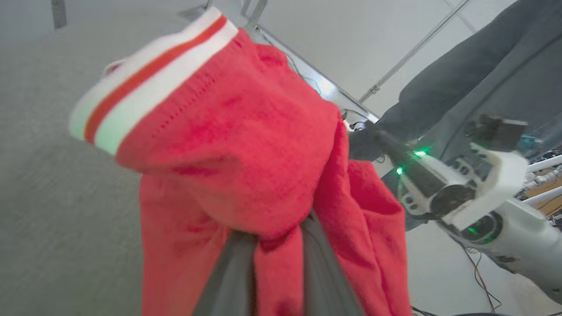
(1) How far apart, point to point, are pixel (x=131, y=47) and pixel (x=67, y=136)? Use cm. A rough figure will do. Tell me briefly.
Solution: In the real scene, pixel (x=131, y=47) and pixel (x=67, y=136) are separated by 17 cm, point to point.
(2) Which of the two, pixel (x=67, y=136) or pixel (x=131, y=47), is further from the camera? Tell me briefly.
Solution: Of pixel (x=67, y=136) and pixel (x=131, y=47), the more distant from the viewpoint is pixel (x=131, y=47).
